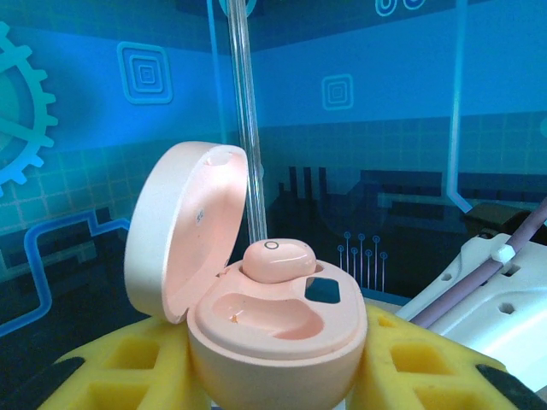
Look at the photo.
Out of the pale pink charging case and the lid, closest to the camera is the pale pink charging case.
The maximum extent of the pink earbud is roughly 0.020 m.
